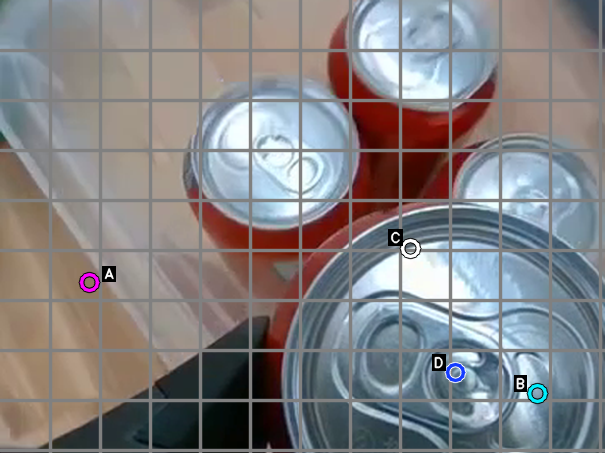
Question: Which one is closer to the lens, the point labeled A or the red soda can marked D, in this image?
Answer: The red soda can marked D

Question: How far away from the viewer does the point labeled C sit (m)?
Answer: 0.085 m

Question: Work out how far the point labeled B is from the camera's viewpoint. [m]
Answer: 0.074 m

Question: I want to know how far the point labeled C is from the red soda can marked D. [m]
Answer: 0.020 m

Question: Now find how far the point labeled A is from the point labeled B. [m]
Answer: 0.270 m

